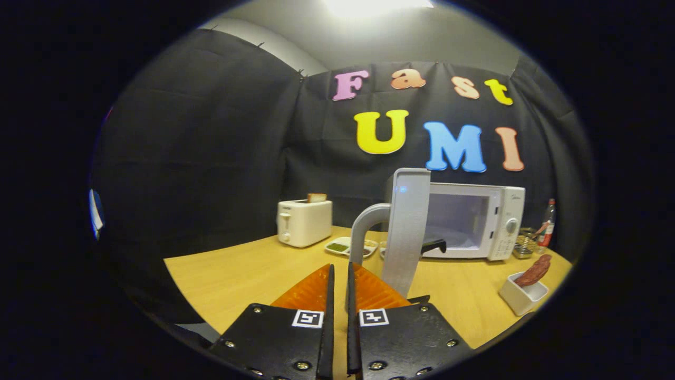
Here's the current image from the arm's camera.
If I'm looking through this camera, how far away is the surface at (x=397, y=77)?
84.2 cm.
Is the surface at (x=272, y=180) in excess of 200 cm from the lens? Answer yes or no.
No.
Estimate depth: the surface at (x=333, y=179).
94.7 cm.
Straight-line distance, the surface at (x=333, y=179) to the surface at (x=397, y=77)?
90.6 cm.
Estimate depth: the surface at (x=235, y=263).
35.4 cm.
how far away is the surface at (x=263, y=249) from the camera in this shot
47.7 cm.
